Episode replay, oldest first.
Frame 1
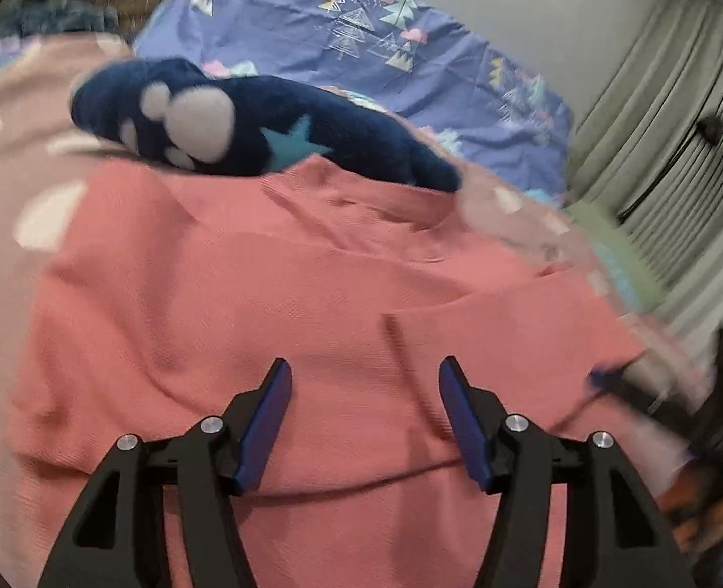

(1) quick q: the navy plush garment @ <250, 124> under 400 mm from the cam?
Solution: yes
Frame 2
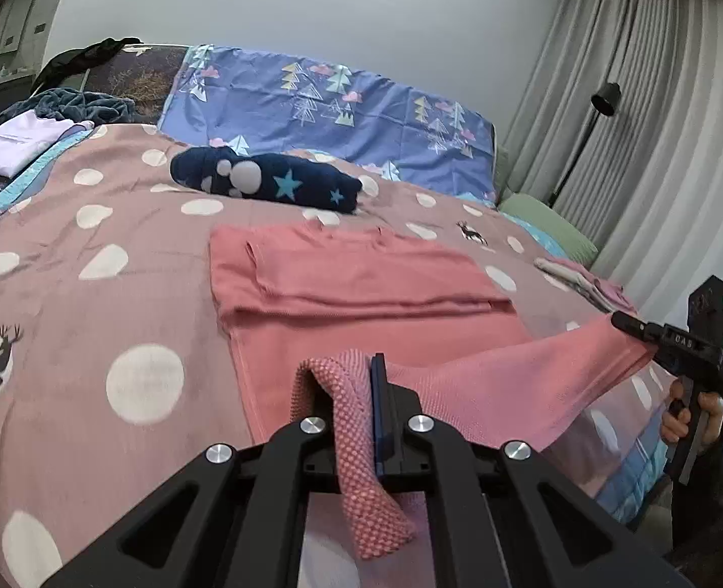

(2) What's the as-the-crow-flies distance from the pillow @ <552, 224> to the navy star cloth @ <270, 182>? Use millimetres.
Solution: 1165 mm
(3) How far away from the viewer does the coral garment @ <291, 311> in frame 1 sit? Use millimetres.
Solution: 132 mm
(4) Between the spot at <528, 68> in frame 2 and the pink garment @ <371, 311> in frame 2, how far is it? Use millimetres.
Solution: 1931 mm
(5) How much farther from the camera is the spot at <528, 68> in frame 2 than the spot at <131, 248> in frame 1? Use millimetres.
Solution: 1172 mm
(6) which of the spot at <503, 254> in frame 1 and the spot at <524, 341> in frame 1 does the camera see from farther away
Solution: the spot at <503, 254> in frame 1
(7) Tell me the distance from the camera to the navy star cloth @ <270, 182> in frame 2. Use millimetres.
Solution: 518 mm
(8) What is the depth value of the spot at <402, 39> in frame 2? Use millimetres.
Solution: 1076 mm
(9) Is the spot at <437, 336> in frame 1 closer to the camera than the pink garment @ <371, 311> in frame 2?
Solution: yes
